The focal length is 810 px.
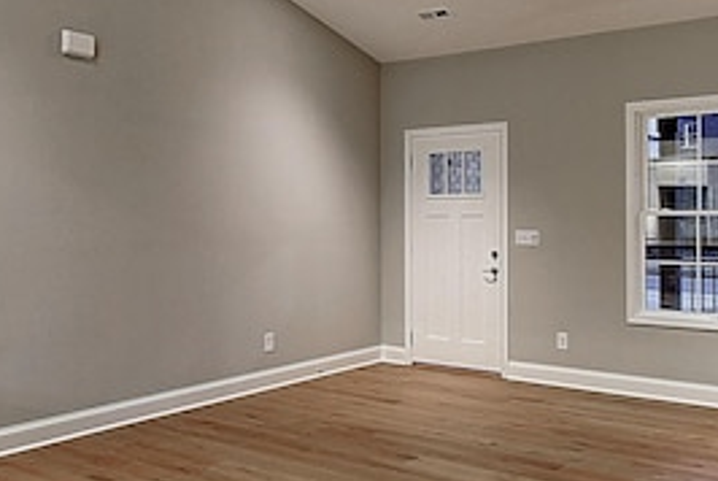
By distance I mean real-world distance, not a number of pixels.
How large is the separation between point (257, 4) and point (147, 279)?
2298 millimetres

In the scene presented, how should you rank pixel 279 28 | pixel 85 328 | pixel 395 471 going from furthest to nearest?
pixel 279 28, pixel 85 328, pixel 395 471

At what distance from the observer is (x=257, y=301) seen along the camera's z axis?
6.30 metres

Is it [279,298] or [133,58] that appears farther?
[279,298]

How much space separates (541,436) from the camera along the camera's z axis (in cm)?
496

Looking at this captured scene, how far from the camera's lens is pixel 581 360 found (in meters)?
6.23

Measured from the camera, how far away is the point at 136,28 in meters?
5.44

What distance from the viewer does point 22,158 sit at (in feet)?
16.1

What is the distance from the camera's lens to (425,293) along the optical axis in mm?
7270

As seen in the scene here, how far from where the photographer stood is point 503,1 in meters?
5.90

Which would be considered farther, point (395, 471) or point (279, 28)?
point (279, 28)

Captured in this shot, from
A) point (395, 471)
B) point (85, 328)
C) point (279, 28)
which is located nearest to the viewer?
point (395, 471)

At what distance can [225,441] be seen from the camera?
16.4 feet

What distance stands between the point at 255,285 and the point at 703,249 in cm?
337

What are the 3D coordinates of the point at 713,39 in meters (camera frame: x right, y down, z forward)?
(2.53, -1.43, 5.54)

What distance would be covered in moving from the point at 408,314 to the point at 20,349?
3461 mm

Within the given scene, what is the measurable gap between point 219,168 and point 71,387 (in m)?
1.83

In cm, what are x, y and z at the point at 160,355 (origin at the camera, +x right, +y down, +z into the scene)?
(-134, 78, 565)

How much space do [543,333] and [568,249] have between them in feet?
2.34

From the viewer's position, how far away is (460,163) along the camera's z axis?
278 inches

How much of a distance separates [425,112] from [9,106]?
355 cm

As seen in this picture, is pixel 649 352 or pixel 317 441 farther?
pixel 649 352

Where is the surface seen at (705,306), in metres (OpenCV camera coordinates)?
(2.54, 0.48, 5.71)
